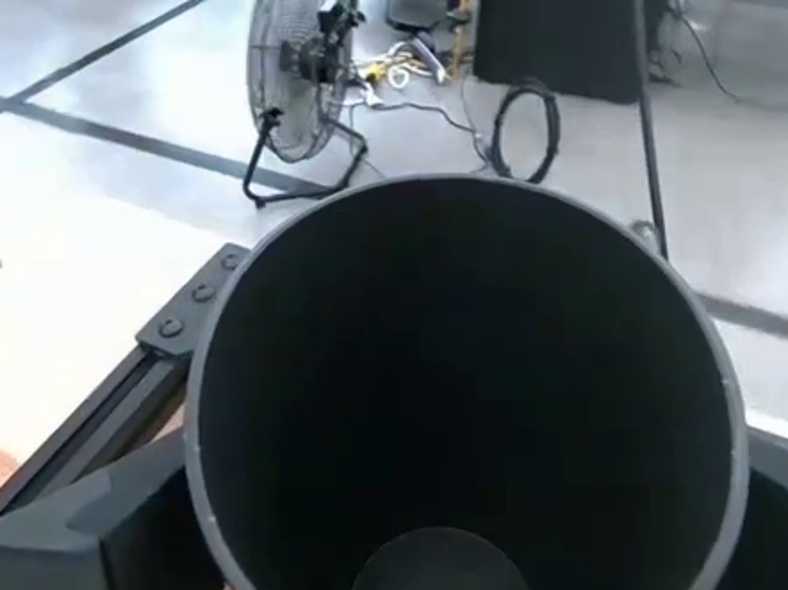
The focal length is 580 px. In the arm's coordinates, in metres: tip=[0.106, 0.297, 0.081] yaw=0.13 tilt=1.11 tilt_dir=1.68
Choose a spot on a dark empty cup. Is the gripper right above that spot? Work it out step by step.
Dark empty cup: pixel (466, 401)
Where the gripper would land: (425, 571)
Error right in the picture: about 0.006 m
Error up in the picture: about 0.018 m
Picture right, in the arm's axes = (cos(yaw), sin(yaw)) = (cos(0.13), sin(0.13)) = (0.992, 0.130)
Picture up, in the arm's axes = (-sin(yaw), cos(yaw)) = (-0.130, 0.992)
Move = error right * picture right + error up * picture up = 0.006 * (0.992, 0.130) + 0.018 * (-0.130, 0.992) = (0.004, 0.019) m
Goal = tip + move = (0.106, 0.297) + (0.004, 0.019) = (0.110, 0.316) m
Distance to move = sqrt(0.004^2 + 0.019^2) = 0.019 m
Lined up (within 0.02 m)? 0.019 < 0.02, so yes
